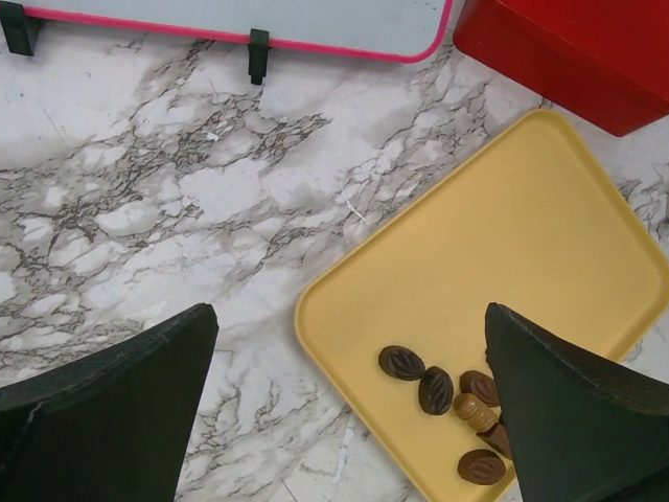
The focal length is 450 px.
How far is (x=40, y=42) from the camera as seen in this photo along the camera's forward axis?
333 millimetres

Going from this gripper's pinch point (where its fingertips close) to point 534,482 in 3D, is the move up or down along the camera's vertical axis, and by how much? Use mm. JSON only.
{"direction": "down", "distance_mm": 34}

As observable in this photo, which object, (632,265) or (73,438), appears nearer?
(73,438)

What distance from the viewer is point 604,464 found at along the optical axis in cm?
7.1

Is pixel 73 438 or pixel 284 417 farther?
pixel 284 417

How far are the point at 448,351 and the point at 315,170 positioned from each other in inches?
7.01

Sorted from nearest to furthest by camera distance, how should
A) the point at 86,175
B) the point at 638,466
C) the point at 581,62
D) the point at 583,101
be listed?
the point at 638,466 < the point at 86,175 < the point at 581,62 < the point at 583,101

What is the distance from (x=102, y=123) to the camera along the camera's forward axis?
333 millimetres

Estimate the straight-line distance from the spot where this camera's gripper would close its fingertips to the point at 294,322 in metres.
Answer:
0.182

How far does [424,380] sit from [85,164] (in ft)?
0.949

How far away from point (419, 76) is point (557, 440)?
1.159 ft

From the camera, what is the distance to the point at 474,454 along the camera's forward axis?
1.120ft

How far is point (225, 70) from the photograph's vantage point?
1.163 feet

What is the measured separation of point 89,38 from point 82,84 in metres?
0.035

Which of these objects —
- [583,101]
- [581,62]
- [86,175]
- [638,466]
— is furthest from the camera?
[583,101]

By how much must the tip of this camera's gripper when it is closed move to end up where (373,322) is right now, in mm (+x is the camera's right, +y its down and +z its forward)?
(26, 34, 197)

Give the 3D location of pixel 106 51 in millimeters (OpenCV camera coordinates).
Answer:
(-164, -144, 340)

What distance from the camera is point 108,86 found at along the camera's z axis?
33.7 centimetres

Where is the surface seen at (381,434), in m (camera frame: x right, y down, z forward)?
(0.035, 0.137, 0.334)

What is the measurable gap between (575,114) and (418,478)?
13.80 inches

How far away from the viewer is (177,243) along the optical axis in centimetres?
33.1

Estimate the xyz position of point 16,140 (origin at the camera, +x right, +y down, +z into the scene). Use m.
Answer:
(-0.213, -0.074, 0.321)

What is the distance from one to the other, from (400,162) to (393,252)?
2.99 inches

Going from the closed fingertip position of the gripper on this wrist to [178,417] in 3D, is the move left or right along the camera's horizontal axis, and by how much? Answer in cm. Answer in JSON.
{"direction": "left", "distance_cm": 4.6}

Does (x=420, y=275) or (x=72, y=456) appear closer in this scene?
(x=72, y=456)

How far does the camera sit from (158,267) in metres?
0.327

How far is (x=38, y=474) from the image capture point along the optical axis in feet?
0.236
